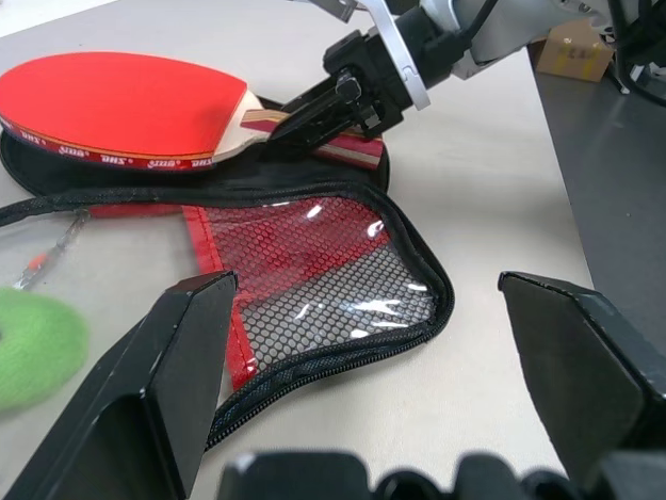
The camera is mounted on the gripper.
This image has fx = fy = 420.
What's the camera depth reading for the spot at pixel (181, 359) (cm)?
around 6.8 cm
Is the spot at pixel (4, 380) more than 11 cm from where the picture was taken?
yes
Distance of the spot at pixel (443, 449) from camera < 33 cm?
yes
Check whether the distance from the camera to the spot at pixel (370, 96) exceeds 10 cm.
yes
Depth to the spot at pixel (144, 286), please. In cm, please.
around 21.2 cm
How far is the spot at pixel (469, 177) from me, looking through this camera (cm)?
around 30.7 cm
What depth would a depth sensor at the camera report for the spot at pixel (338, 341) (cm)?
around 19.3 cm
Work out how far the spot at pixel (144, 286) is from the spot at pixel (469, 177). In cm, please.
around 22.9 cm
